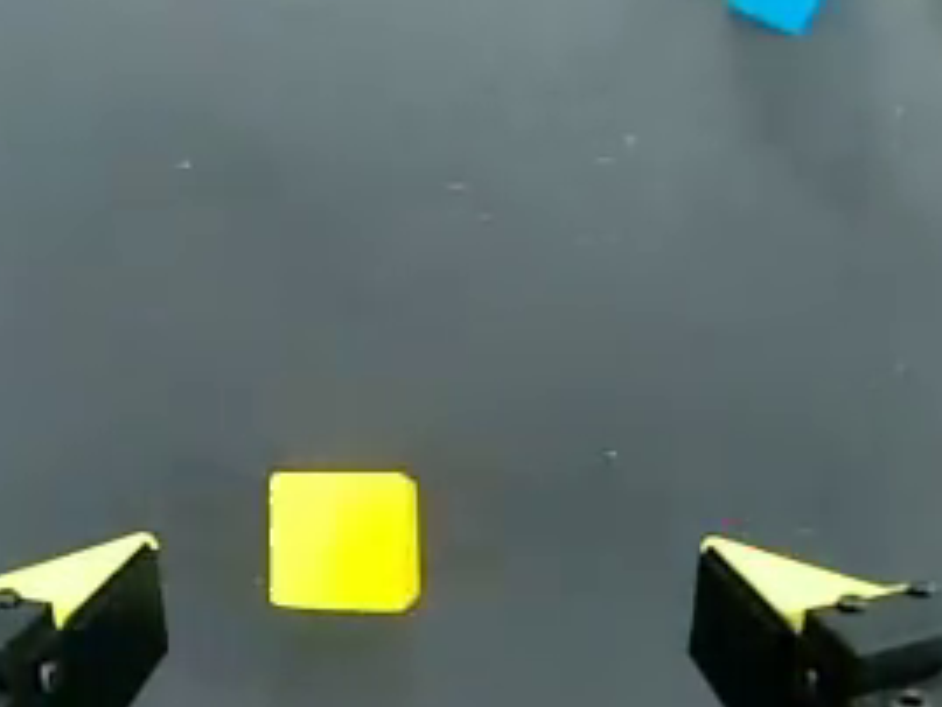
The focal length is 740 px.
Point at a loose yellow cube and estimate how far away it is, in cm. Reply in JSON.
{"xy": [348, 540], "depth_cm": 15.3}
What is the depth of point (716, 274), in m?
0.199
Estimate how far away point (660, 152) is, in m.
0.214
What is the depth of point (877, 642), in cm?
6.2
